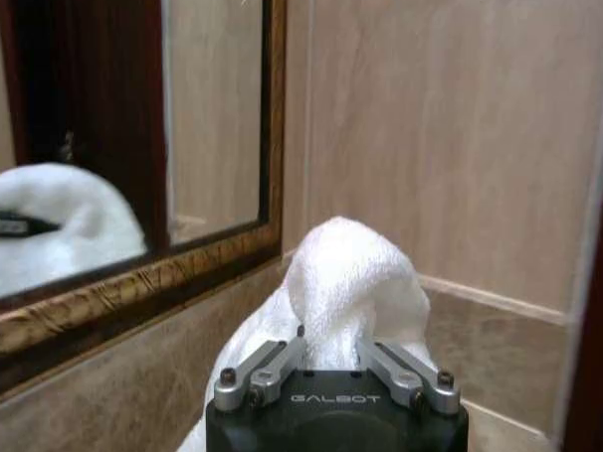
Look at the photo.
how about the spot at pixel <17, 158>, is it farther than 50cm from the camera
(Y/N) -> Y
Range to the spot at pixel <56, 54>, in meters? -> 1.105
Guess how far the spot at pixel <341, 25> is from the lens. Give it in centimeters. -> 52.8
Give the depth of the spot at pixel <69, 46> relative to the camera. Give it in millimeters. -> 1100
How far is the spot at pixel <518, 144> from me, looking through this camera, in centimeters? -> 41.6
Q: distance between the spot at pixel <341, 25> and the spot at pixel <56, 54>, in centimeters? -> 107.7
